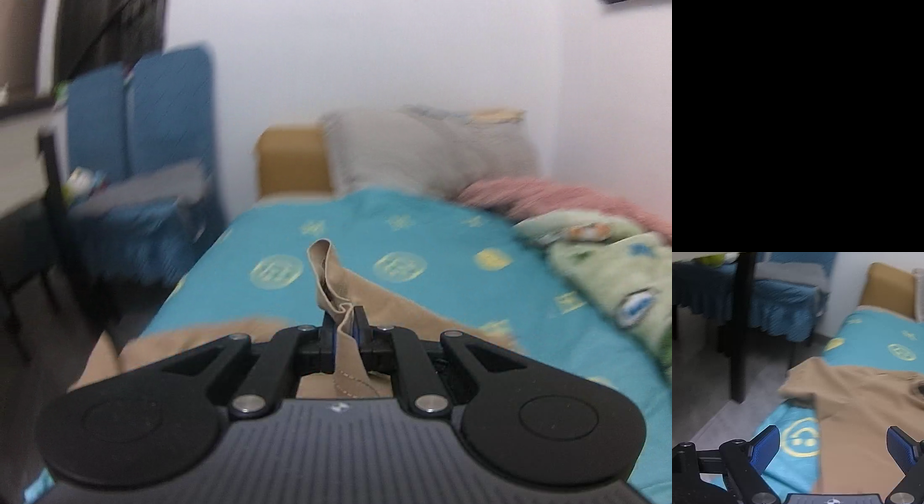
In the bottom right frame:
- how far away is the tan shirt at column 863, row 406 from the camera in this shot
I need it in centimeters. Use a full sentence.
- Looking through the camera, the tan shirt at column 863, row 406 is about 36.0 centimeters away.
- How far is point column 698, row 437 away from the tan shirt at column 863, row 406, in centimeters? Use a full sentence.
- The direct distance between point column 698, row 437 and the tan shirt at column 863, row 406 works out to 61.2 centimeters.
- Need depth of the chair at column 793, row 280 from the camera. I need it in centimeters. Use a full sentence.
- The chair at column 793, row 280 lies at roughly 90.4 centimeters from the camera.
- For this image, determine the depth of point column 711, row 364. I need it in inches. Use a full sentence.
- The depth of point column 711, row 364 is 42.1 inches.
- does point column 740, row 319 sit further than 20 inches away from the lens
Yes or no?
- Yes.
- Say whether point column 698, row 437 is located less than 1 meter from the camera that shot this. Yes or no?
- Yes.
